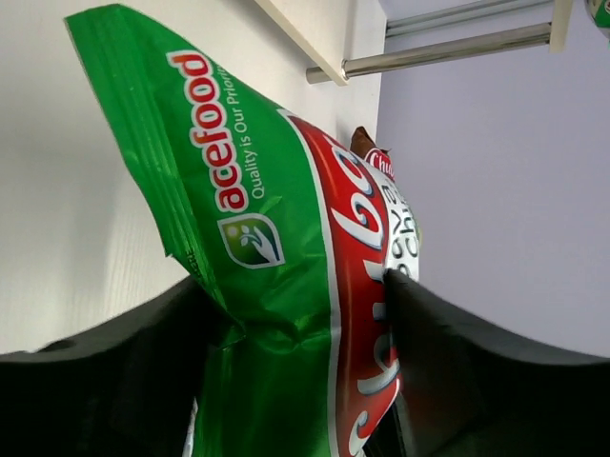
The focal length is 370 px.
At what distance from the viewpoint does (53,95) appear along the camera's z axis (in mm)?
284

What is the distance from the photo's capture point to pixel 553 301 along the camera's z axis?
0.732 metres

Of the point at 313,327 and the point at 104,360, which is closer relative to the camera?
the point at 104,360

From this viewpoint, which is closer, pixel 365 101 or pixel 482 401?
pixel 482 401

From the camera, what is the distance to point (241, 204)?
0.331 ft

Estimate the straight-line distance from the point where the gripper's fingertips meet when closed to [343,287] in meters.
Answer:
0.042

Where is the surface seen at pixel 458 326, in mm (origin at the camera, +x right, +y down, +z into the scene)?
(36, 23, 88)

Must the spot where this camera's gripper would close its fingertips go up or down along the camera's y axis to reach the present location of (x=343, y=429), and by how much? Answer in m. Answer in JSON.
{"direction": "down", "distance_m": 0.040}

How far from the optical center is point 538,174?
2.506 feet

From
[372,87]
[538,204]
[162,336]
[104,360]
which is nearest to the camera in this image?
[104,360]

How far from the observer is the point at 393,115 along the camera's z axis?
0.939m

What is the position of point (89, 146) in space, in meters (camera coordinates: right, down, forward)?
(-0.183, -0.072, 0.309)

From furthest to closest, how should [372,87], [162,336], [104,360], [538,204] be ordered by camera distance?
[372,87] > [538,204] > [162,336] > [104,360]

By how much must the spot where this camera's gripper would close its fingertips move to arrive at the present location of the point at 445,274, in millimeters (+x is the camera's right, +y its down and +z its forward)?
(317, 78, 690)

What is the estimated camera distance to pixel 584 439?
0.049 m

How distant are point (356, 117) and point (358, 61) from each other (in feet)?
0.716

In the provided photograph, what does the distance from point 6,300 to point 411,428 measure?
293 millimetres

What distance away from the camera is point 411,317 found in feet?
0.367

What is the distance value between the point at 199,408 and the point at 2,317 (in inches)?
9.43

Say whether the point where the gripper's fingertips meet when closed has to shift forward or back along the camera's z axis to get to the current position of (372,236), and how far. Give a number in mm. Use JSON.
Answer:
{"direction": "back", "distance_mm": 28}

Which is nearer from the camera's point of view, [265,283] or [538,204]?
[265,283]

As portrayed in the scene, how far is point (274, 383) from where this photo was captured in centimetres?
10.3

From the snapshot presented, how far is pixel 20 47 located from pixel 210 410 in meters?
0.300

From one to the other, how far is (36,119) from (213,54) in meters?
0.211

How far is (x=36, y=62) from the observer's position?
27.3cm

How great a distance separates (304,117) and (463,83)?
1.579ft

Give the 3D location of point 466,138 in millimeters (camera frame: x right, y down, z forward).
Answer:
(366, -214, 845)
